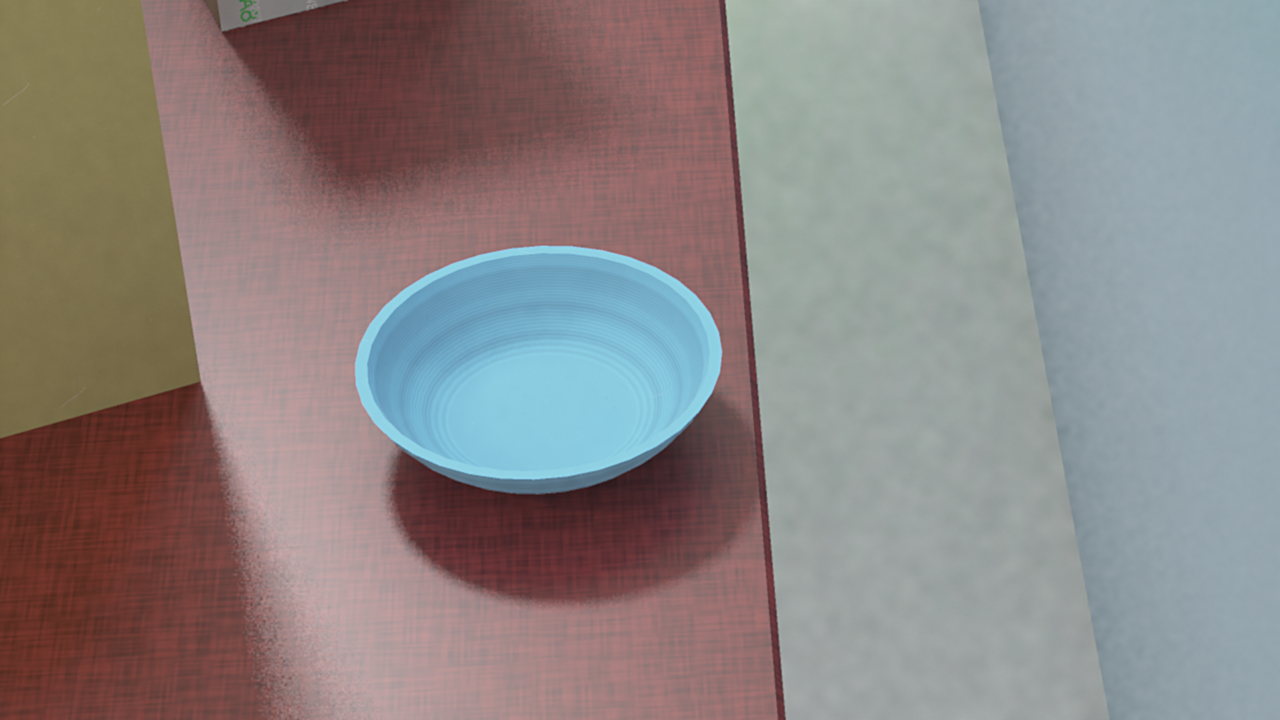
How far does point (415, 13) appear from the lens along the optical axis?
1.055 meters

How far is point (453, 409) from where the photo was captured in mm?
907

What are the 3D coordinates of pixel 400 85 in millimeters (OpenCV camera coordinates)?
(-69, -80, 1027)

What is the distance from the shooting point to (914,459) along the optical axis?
76.65 inches

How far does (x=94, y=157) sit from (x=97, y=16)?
0.040 meters

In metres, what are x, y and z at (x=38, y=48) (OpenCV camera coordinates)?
(-0.144, -0.075, 0.848)

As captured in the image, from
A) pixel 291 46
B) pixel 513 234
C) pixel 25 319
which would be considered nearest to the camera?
pixel 25 319

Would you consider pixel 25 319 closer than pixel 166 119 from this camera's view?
Yes

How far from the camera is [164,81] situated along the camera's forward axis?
1034 mm

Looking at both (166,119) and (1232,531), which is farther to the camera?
(1232,531)

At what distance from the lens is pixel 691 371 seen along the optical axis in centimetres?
89.7

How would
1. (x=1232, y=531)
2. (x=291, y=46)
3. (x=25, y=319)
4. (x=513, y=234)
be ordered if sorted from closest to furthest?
(x=25, y=319) < (x=513, y=234) < (x=291, y=46) < (x=1232, y=531)

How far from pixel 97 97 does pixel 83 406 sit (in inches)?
3.70

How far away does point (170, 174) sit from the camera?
3.274ft

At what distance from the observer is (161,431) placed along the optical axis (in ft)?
2.989

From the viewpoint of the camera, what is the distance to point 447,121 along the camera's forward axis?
3.320 ft

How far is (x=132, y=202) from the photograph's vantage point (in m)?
0.884

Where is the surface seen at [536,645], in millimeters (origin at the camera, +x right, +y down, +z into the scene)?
(-25, 68, 844)

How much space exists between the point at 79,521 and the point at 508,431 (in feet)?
0.360

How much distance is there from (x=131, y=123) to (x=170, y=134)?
143mm

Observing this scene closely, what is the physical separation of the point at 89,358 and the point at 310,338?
62 mm

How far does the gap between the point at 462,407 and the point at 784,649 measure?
94.7 cm

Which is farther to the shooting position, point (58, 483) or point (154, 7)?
point (154, 7)
